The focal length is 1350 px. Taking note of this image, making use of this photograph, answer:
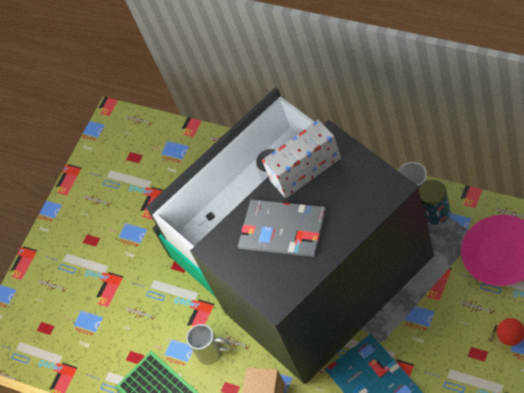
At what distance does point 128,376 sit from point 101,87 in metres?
1.640

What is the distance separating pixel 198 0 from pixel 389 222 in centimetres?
99.9

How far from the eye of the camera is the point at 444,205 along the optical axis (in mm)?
3406

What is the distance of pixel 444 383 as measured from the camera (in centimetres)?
324.4

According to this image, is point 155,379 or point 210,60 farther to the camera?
point 210,60

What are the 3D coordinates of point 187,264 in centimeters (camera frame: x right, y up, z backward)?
(-19.2, -17.3, -345.5)

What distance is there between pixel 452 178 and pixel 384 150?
221 millimetres

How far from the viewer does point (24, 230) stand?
4.569m

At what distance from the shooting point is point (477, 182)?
4.029 meters

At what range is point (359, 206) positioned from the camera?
10.323 feet

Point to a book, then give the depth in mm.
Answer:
[282, 228], 3151 mm

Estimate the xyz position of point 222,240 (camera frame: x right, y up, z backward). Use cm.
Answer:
(-9.4, -10.4, -318.3)

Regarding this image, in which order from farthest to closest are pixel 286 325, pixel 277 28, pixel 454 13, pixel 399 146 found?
pixel 454 13
pixel 399 146
pixel 277 28
pixel 286 325

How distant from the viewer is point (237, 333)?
3.437 meters

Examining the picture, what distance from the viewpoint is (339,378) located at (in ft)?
10.828

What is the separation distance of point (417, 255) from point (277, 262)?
1.383ft

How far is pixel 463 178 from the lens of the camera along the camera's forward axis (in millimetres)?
4044

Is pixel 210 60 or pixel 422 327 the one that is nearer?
pixel 422 327

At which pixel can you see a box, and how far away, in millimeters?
(301,158), 3129 millimeters
